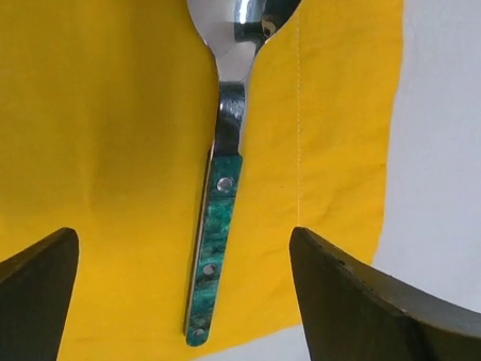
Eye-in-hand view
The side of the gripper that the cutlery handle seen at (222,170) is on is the right.
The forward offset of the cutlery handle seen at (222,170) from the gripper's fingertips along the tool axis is 27 millimeters.
